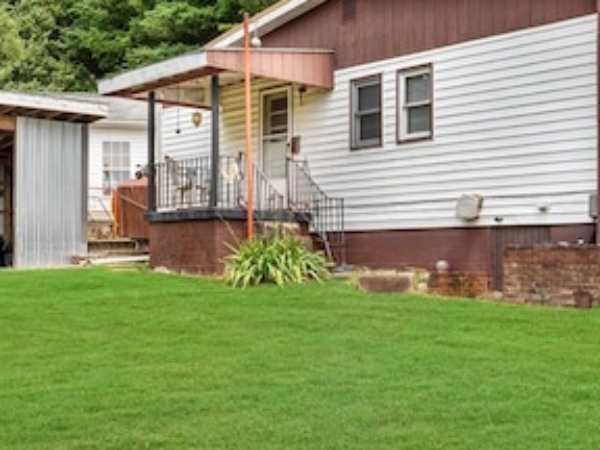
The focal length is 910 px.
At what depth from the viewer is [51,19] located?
35455 mm

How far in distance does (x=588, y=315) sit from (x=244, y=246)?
497 cm

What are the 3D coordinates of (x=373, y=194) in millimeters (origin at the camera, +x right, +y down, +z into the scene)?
(1110, -444, 13565)

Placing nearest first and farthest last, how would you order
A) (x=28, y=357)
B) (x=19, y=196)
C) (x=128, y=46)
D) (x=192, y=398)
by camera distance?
(x=192, y=398) < (x=28, y=357) < (x=19, y=196) < (x=128, y=46)

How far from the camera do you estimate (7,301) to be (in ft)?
34.0

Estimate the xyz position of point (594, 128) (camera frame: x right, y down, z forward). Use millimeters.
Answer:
(3505, -1155, 10633)

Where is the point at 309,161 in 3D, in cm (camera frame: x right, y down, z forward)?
(17, -100, 1469)

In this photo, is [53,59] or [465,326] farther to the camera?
[53,59]

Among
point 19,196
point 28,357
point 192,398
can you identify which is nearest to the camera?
point 192,398

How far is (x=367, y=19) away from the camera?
13.9 metres

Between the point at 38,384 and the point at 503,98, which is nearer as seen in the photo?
the point at 38,384

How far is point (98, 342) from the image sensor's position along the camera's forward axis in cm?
785

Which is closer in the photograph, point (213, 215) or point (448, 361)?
point (448, 361)

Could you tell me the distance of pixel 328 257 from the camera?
14.0 meters

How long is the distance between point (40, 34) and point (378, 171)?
24995 millimetres

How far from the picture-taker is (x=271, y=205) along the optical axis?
578 inches

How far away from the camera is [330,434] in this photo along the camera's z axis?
16.2 ft

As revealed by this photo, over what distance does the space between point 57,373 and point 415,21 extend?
833cm

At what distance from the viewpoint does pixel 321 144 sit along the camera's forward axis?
14.5 m

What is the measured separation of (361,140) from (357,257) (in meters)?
1.77

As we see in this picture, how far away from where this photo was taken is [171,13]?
31.1 meters

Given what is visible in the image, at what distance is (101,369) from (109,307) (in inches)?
121

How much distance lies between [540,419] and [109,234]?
1636 centimetres
